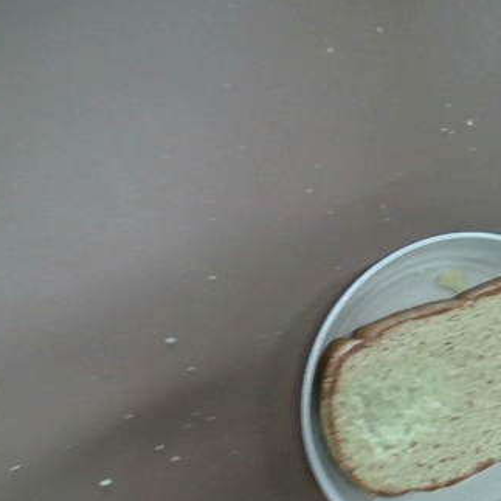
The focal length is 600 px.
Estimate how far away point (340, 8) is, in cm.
34.3
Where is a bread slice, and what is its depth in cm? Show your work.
Pixel: (433, 393)
Opposite edges: (409, 309), (466, 477)
Apparent size = sqrt((466 - 409)**2 + (477 - 309)**2) = 177 px
Physical size ~ 11.0 cm
Distance = focal length * physical size / apparent size = 600 * 11.0 / 177 = 37.3 cm
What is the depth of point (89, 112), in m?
0.328
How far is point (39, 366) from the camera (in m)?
0.340
